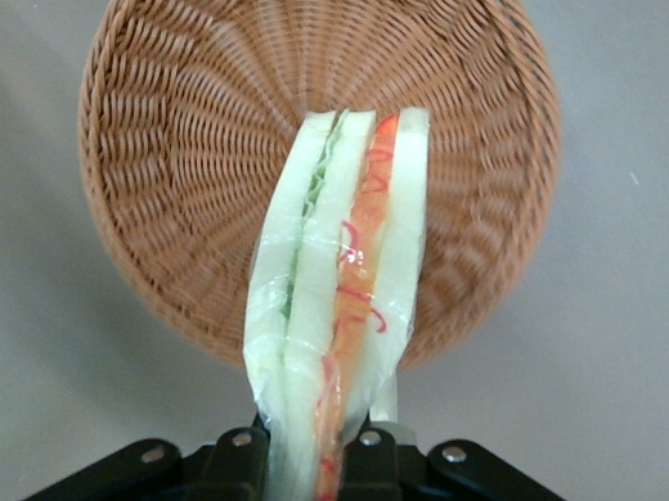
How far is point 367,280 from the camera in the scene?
0.142 metres

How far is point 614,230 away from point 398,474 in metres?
0.290

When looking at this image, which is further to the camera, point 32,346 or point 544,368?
point 32,346

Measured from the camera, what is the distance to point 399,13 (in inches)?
12.12

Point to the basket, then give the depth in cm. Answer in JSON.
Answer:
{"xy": [189, 117], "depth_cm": 34.8}

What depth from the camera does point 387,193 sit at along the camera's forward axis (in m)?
0.159

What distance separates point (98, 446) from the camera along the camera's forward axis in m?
0.444

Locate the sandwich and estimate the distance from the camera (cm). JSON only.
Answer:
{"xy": [336, 310], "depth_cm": 13.7}

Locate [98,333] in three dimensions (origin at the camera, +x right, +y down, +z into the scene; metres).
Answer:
(-0.192, 0.067, 0.417)

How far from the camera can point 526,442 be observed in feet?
1.228

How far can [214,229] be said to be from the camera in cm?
36.3

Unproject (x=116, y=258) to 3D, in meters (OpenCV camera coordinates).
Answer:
(-0.143, 0.005, 0.335)

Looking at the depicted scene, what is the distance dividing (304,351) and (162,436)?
353 mm

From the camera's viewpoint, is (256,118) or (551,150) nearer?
(551,150)

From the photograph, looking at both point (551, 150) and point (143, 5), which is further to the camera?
point (143, 5)

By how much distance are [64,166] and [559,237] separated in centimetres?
36.7

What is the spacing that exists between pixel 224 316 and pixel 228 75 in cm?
16.5

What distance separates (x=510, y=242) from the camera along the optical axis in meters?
0.291

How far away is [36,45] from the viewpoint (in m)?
0.368
